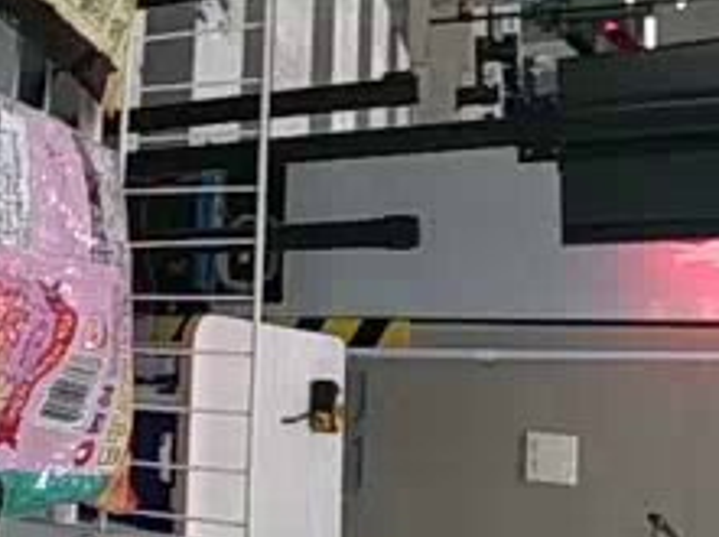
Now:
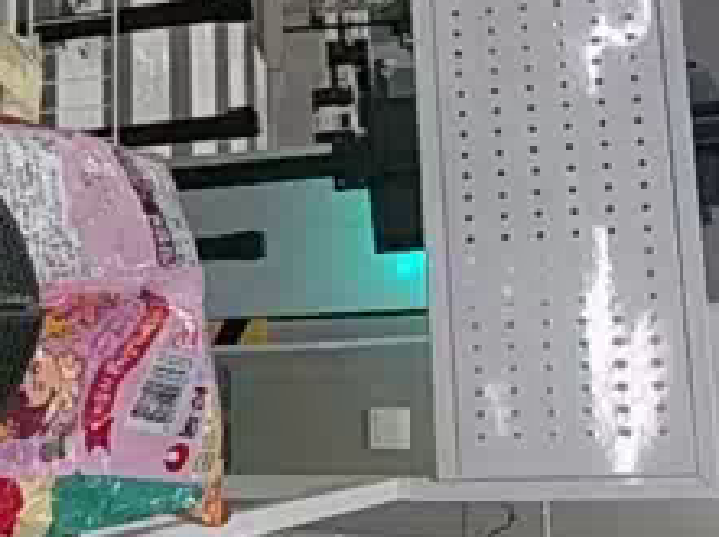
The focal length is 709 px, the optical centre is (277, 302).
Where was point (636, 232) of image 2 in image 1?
out of view
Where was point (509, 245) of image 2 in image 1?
out of view
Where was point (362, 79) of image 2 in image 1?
[509, 78]
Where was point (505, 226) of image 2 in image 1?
out of view
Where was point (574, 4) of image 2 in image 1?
out of view
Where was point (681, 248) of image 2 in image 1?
out of view
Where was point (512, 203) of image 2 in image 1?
out of view
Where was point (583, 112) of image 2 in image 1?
out of view
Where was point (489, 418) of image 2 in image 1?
out of view
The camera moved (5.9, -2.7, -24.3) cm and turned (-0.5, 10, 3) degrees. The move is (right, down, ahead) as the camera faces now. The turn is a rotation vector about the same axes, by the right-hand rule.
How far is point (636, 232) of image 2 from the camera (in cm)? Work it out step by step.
Same point in image 1: out of view, so can't triangulate
Depth by eye ≈ 50.9 cm
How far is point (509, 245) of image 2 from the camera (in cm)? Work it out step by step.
Same point in image 1: out of view, so can't triangulate
Depth by eye ≈ 52.0 cm
